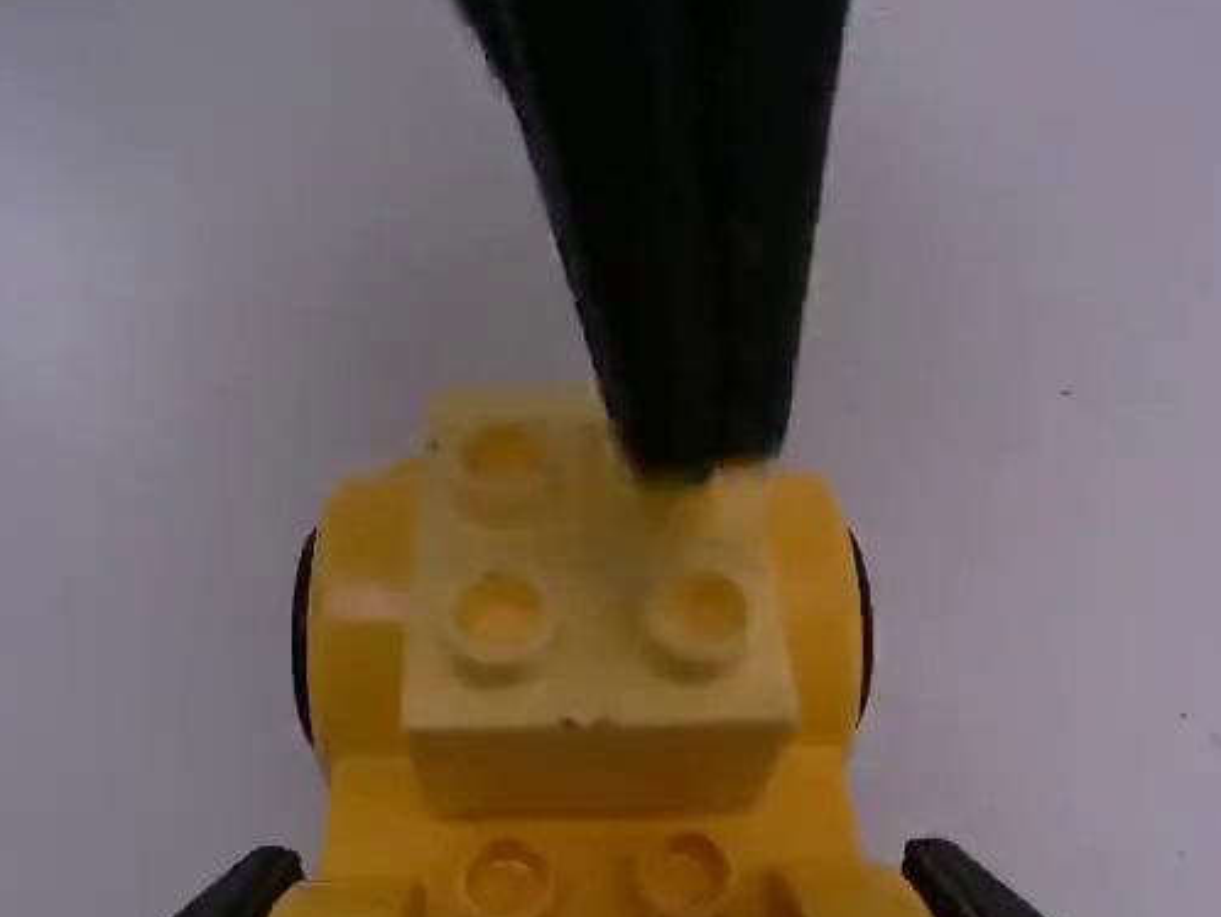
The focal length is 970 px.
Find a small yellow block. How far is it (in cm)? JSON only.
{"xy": [597, 665], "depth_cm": 8.0}
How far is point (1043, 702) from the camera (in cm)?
12.3
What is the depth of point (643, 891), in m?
0.084
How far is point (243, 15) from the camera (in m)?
0.233
